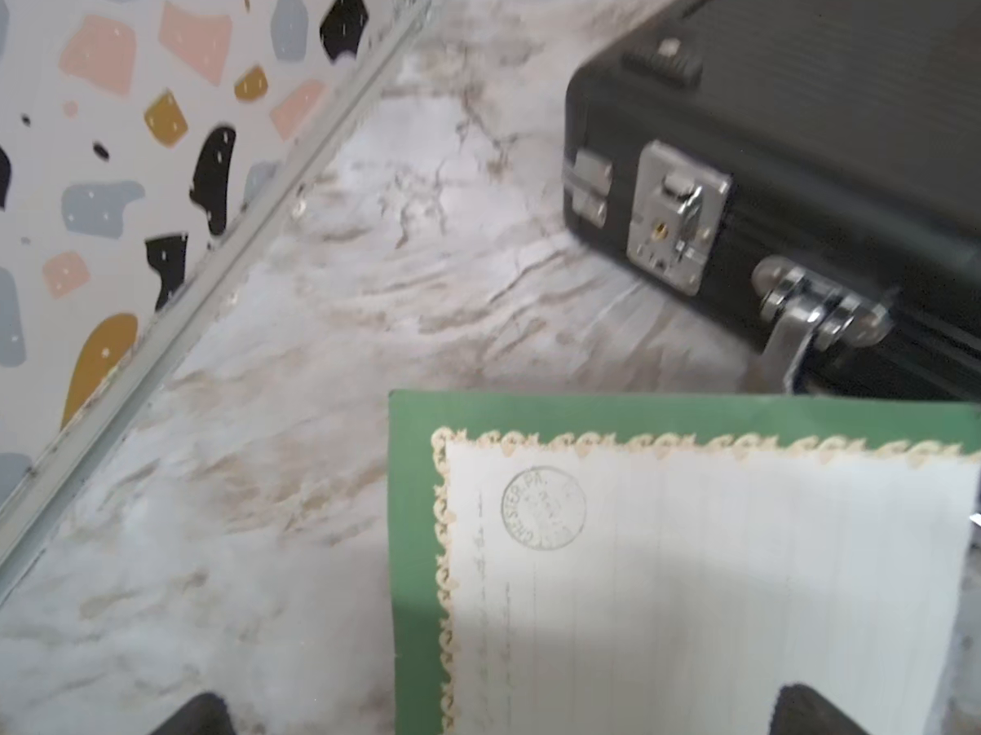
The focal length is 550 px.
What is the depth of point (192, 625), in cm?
15.9
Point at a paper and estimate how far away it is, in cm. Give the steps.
Location: (651, 557)
Edges: (396, 632), (948, 642)
Apparent size = √((948 − 396)² + (642 − 632)²) = 552 px
Physical size ≈ 11.4 cm
Depth = focal length × physical size ÷ apparent size = 550 × 11.4 ÷ 552 = 11.4 cm
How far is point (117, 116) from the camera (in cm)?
26.2
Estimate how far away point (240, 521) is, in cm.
17.4
